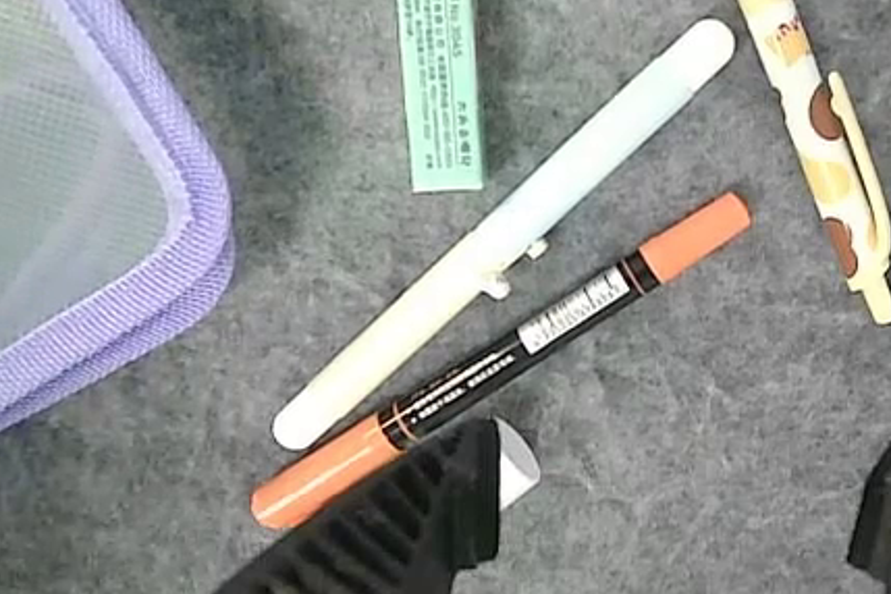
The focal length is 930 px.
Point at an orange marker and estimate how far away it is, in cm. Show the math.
Position in the image: (505, 360)
Endpoints: (254, 518), (743, 199)
Size in the image = sqrt((743 - 254)^2 + (518 - 199)^2) = 584 px
Real size: about 14.1 cm
Distance from the camera = focal length * real size / size in the image = 930 * 14.1 / 584 = 22.5 cm
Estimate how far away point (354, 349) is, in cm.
22.4
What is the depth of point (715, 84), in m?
0.22
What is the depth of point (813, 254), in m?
0.22
